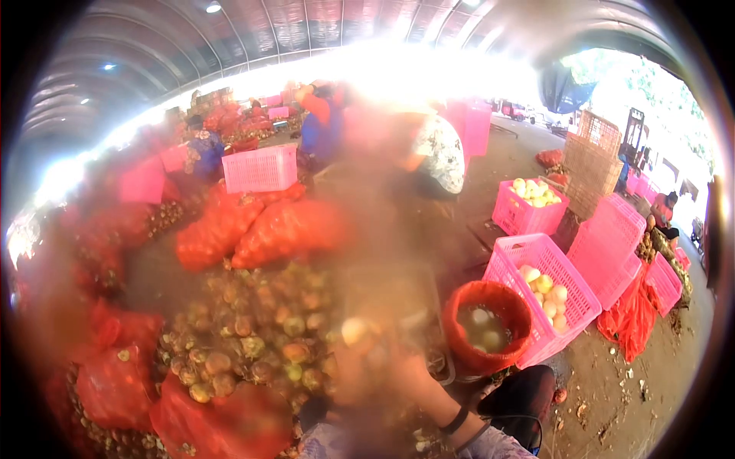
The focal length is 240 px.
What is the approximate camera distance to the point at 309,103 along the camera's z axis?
4.882 feet

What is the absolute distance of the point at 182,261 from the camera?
126.0 centimetres

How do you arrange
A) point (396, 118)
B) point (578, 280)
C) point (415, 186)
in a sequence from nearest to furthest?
point (578, 280)
point (396, 118)
point (415, 186)

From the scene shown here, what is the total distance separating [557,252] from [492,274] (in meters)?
0.35

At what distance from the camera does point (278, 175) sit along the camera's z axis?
1500 mm

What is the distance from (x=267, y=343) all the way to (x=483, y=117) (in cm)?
231.3

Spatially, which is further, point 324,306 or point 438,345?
point 324,306

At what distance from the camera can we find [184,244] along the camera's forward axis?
49.81 inches

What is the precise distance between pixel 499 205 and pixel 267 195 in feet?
5.28

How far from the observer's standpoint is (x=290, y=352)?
28.33 inches

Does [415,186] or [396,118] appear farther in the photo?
[415,186]

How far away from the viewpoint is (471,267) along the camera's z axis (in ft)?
4.36

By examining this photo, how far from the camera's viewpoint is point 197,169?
73.59 inches

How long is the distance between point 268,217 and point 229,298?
51.7 cm

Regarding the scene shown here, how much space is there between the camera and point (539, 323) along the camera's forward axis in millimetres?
600

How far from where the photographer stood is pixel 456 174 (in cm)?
129.3

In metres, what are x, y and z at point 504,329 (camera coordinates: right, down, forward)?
(0.531, 0.361, 0.724)

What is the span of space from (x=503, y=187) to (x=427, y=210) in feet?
1.76

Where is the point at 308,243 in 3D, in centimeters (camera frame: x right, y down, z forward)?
(-31.8, 5.0, 132.3)

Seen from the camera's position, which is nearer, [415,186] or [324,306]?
[324,306]

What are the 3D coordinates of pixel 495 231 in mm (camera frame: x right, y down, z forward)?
(964, -21, 1539)

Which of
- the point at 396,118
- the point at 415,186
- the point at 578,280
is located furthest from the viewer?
the point at 415,186

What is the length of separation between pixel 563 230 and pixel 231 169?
2565 millimetres
